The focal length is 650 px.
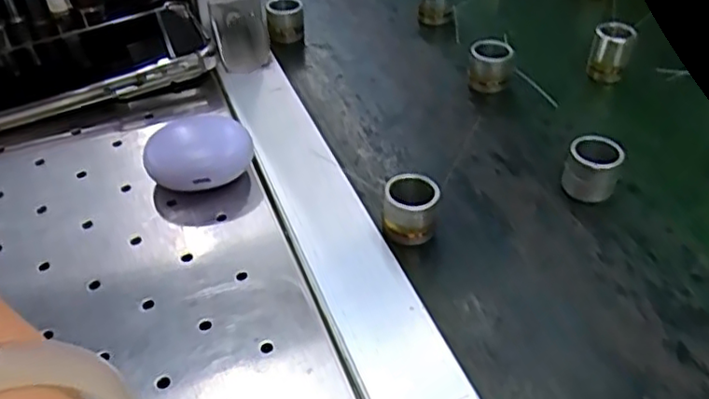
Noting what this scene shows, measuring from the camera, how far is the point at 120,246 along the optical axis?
0.974ft

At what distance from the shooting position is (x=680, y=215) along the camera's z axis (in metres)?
0.310

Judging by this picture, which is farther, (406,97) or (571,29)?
(571,29)

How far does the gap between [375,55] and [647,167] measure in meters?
0.179

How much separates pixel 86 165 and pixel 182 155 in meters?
0.064

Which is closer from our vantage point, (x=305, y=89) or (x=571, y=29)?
(x=305, y=89)

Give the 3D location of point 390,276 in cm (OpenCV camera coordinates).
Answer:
(1.5, 3.3, 27.5)

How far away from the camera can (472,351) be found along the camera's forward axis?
0.253 metres

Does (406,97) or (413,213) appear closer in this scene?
(413,213)

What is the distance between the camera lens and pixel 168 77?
373 mm

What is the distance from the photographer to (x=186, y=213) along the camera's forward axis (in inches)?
12.28

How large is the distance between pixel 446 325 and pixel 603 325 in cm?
6.4

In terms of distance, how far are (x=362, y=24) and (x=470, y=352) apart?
10.59 inches

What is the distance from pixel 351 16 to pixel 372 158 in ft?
0.516

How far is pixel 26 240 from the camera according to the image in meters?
0.302

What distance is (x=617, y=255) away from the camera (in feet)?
0.957

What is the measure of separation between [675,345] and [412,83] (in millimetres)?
210

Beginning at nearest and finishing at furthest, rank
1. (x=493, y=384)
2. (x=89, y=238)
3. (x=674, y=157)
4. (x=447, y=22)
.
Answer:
(x=493, y=384), (x=89, y=238), (x=674, y=157), (x=447, y=22)

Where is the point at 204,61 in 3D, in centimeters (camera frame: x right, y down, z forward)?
(-8.7, -8.0, 37.5)

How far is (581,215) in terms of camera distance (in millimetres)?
311

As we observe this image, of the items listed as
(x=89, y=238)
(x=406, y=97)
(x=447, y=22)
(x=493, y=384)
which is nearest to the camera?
(x=493, y=384)

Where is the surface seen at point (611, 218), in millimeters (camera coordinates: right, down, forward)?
(123, 9, 310)

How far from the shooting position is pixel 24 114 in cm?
35.4
